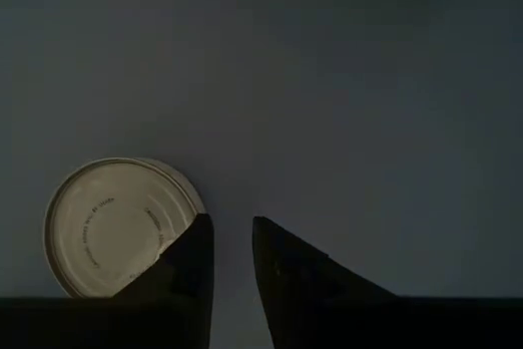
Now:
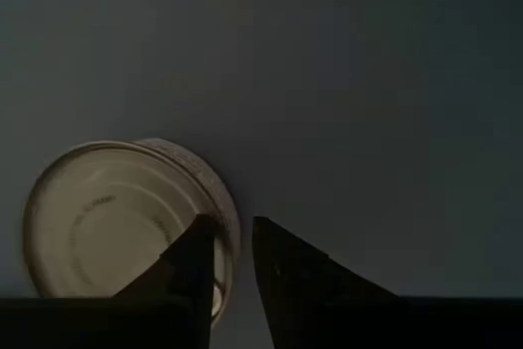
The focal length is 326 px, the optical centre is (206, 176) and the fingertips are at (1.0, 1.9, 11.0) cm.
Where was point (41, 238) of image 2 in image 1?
[59, 234]
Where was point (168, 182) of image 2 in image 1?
[159, 185]
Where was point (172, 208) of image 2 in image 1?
[161, 202]
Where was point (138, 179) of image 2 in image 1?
[136, 184]
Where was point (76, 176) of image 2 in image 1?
[87, 184]
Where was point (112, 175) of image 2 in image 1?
[115, 182]
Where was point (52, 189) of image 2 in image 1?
[68, 195]
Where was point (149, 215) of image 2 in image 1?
[142, 207]
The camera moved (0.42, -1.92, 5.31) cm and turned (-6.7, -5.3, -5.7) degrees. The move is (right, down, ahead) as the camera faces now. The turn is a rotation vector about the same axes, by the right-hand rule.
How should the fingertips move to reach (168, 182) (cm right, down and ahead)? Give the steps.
In image 1: (159, 185)
Lens distortion: small
Corrected for the turn = (159, 185) rotated by (6.7, 5.3, 5.7) degrees = (191, 144)
Shift in y = 144 - 182 = -38 px
Pixels from centre = 144 - 176 = -32 px
Depth = (focal length * move down - pixels from centre * move ahead) / shift = (326 * (-1.92) - (-32) * 5.31) / (-38) = (-625.92 - (-169.92)) / (-38) = -456 / (-38) = 12.0 cm
Right of the camera = (x - centre x) * depth / focal length = (168 - 206) * 12.0 / 326 = -1.4 cm
Down from the camera = (y - centre y) * depth / focal length = (182 - 176) * 12.0 / 326 = 0.2 cm
From the fingertips = (right, down, depth) - fingertips = (-1.4, 0.2, 12.0) - (1.0, 1.9, 11.0) = (-2.4, -1.7, 1.0) cm
Between the fingers? no
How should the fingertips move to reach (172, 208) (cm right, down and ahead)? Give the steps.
In image 1: (161, 202)
Lens distortion: small
Corrected for the turn = (161, 202) rotated by (6.7, 5.3, 5.7) degrees = (191, 161)
Shift in y = 161 - 208 = -47 px
Pixels from centre = 161 - 176 = -15 px
Depth = (focal length * move down - pixels from centre * move ahead) / shift = (326 * (-1.92) - (-15) * 5.31) / (-47) = (-625.92 - (-79.65)) / (-47) = -546.27 / (-47) = 11.6 cm
Right of the camera = (x - centre x) * depth / focal length = (172 - 206) * 11.6 / 326 = -1.2 cm
Down from the camera = (y - centre y) * depth / focal length = (208 - 176) * 11.6 / 326 = 1.1 cm
From the fingertips = (right, down, depth) - fingertips = (-1.2, 1.1, 11.6) - (1.0, 1.9, 11.0) = (-2.2, -0.8, 0.6) cm
Between the fingers? maybe
